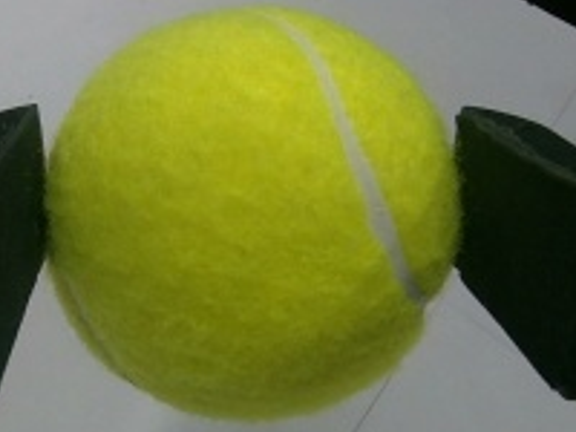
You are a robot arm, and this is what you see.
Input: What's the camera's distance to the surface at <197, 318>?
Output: About 0.075 m
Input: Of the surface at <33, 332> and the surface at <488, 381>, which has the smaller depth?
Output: The surface at <33, 332>
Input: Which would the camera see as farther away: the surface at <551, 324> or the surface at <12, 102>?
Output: The surface at <12, 102>
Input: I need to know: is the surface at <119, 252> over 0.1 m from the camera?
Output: No
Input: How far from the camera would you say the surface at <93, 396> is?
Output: About 0.203 m
